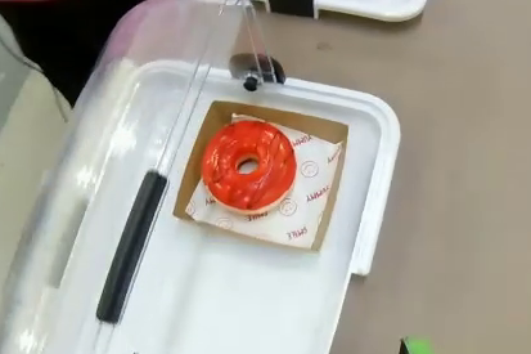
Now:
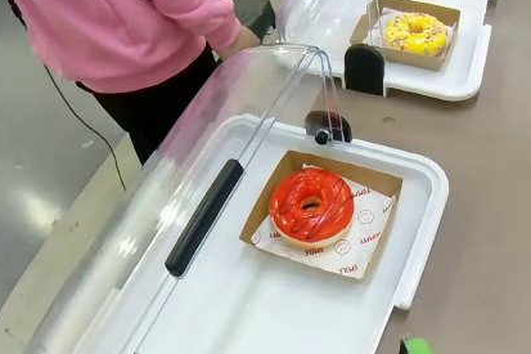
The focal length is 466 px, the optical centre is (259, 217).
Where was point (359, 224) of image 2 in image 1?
[303, 178]
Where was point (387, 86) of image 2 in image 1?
[318, 8]
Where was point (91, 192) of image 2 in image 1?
[13, 125]
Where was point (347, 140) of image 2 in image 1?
[280, 81]
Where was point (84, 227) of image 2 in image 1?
[11, 164]
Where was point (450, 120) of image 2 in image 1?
[393, 42]
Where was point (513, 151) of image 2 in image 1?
[467, 77]
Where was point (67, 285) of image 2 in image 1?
out of view
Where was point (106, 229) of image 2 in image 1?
[24, 260]
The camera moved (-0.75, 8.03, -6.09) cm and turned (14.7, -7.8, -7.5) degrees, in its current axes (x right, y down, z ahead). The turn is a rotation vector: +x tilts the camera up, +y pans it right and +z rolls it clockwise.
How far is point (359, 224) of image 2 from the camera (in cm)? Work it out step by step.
In image 1: (303, 178)
Lens distortion: small
Corrected for the turn = (303, 178) rotated by (-14.7, 7.8, 7.5) degrees = (366, 309)
Parallax in y = 309 - 224 = 85 px
Pixels from centre = 309 - 217 = 92 px
Depth = (focal length * move down - pixels from centre * move ahead) / parallax = (466 * 8.03 - 92 * (-6.09)) / 85 = (3741.98 - (-560.28)) / 85 = 4302.26 / 85 = 50.6 cm
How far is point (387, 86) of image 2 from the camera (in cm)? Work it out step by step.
In image 1: (318, 8)
Lens distortion: too large to triangulate
Depth by eye ~ 58.9 cm
